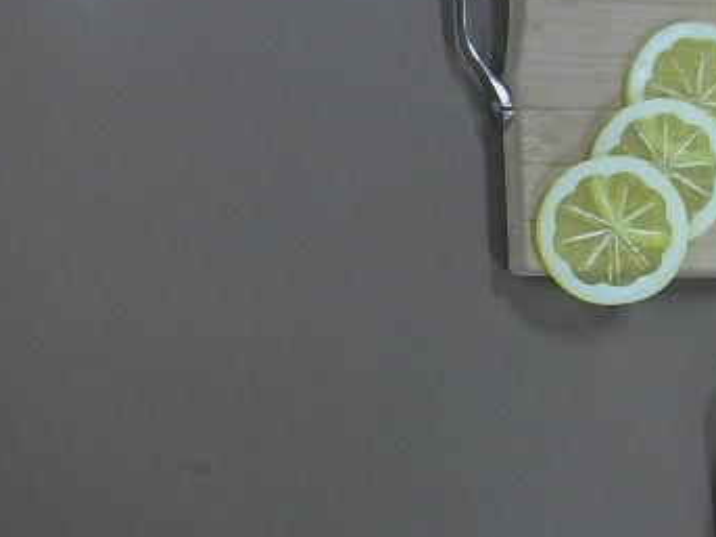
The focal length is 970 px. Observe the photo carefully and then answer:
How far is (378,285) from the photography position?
388 millimetres

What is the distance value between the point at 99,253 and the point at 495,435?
0.171 metres

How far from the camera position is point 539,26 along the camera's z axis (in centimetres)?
40.2

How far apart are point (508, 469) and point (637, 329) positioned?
80 mm

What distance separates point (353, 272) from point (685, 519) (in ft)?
0.553

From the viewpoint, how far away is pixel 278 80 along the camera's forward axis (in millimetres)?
388

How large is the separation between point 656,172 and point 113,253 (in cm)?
21.2

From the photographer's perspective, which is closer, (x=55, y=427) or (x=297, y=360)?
(x=55, y=427)

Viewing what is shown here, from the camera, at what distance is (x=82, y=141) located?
365mm

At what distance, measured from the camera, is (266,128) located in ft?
1.262

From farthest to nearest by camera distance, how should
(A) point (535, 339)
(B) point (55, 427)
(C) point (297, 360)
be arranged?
(A) point (535, 339), (C) point (297, 360), (B) point (55, 427)

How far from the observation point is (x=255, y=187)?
0.380 metres

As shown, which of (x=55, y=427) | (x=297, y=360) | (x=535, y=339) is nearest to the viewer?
(x=55, y=427)

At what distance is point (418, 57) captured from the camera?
0.404m

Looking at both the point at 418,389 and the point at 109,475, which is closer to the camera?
the point at 109,475

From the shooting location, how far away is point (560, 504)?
395 millimetres

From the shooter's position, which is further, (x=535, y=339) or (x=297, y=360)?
(x=535, y=339)

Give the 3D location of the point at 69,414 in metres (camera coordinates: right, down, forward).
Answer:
(-0.107, 0.055, 0.352)

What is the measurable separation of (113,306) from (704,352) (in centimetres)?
24.3

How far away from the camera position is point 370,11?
0.402 meters

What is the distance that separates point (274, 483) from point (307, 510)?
0.055 feet

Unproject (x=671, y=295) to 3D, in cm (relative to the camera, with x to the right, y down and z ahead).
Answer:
(12.8, 1.2, 41.9)

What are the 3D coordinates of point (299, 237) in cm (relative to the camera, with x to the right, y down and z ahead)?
(-2.3, -1.2, 38.2)
